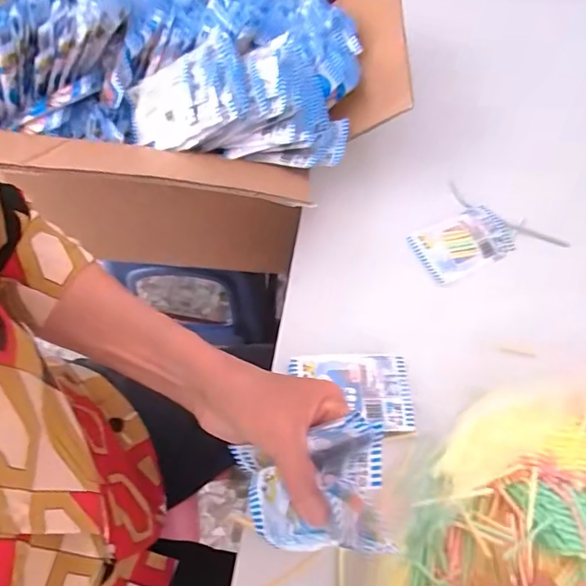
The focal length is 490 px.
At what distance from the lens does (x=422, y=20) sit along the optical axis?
1094 millimetres

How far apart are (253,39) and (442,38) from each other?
748mm

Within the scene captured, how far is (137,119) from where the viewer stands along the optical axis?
1.794 ft

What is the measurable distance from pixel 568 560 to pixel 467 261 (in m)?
0.28

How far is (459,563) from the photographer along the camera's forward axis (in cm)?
37.8

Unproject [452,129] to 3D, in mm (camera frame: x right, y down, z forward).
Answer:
(415, -426, 1277)

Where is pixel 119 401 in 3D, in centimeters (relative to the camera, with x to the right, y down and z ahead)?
(-19.0, 11.8, 53.4)

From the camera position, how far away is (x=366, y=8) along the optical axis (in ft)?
1.98

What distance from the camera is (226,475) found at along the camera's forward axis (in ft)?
3.41

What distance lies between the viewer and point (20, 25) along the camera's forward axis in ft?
1.77

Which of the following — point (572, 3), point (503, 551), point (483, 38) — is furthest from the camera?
point (483, 38)

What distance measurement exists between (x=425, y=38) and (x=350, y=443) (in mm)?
1098

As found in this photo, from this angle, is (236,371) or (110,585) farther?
(110,585)

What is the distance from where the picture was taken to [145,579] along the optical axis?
1.458 ft

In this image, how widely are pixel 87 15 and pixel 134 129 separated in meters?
0.12

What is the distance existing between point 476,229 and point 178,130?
339 mm

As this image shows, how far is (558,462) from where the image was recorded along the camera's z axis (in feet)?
1.29

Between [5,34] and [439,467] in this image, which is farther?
[5,34]

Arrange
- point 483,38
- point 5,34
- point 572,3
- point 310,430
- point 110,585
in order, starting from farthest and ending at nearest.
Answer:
point 483,38, point 572,3, point 5,34, point 110,585, point 310,430

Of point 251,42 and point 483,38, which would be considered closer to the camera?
point 251,42

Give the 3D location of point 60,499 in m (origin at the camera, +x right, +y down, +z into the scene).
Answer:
(-0.139, 0.124, 0.294)

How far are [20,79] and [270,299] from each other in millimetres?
638

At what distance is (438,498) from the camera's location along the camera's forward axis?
384 millimetres
